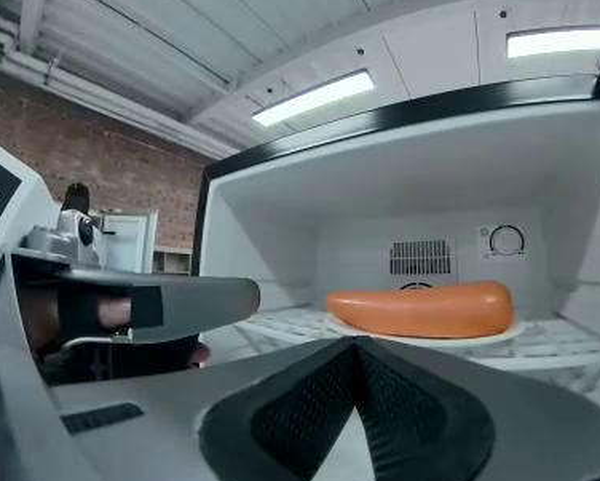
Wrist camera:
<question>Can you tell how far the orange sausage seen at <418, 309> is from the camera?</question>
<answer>169 mm</answer>
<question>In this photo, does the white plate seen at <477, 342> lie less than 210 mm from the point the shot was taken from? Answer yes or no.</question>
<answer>yes</answer>
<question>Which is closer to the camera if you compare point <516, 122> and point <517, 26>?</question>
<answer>point <516, 122></answer>
